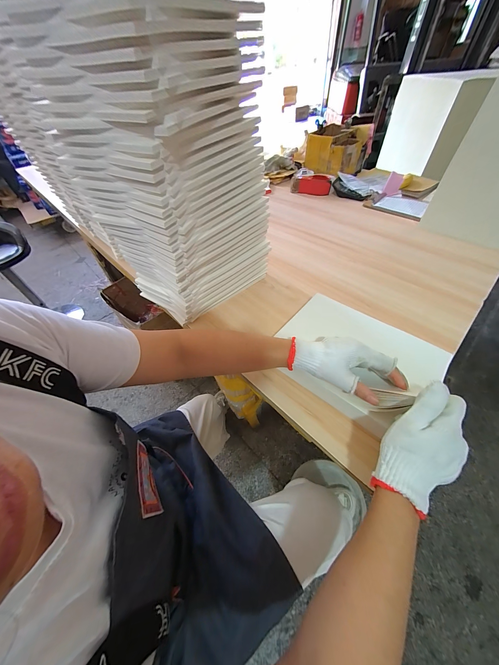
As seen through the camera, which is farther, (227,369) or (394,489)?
(227,369)

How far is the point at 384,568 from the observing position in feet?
0.695

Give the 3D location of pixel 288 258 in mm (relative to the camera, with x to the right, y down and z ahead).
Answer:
(117, -223, 685)

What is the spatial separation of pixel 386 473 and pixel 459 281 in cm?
56.1

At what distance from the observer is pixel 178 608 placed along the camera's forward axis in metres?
0.326

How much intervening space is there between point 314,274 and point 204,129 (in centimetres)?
40.4

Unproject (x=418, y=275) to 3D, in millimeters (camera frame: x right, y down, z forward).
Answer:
(444, -150, 602)

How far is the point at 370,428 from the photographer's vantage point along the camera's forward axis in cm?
35.8

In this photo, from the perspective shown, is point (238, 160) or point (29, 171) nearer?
point (238, 160)

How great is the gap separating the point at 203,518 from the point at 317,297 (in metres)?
0.460

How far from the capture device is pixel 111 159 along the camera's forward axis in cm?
30.7

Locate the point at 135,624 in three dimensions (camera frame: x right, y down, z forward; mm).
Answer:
(-87, 224, 176)

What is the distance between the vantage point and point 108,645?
0.498 ft

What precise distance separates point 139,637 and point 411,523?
0.256 metres

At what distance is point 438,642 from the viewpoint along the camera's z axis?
710 millimetres

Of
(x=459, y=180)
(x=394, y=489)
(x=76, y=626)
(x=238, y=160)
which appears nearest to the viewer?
(x=76, y=626)

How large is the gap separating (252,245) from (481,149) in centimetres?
62.3

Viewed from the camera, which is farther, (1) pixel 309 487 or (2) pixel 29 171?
(2) pixel 29 171

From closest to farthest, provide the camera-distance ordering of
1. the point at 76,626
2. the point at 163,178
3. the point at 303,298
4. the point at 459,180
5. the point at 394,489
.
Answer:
the point at 76,626 → the point at 394,489 → the point at 163,178 → the point at 303,298 → the point at 459,180

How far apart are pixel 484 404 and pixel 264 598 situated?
1.442m

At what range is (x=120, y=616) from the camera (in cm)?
16.9

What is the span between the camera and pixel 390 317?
0.516 metres

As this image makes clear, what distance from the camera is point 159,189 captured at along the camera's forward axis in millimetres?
304
